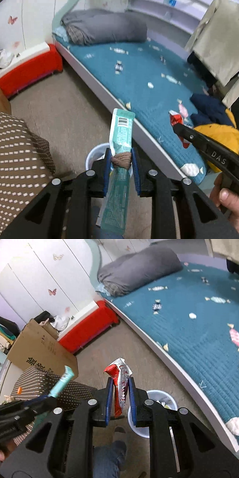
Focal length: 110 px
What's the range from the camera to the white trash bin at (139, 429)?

around 49.9 cm

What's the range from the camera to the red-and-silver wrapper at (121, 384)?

around 11.3 cm

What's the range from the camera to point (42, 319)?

around 115.3 cm

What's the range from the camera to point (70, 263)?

around 98.5 cm

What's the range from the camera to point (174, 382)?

around 75.4 cm

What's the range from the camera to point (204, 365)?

around 31.8 cm

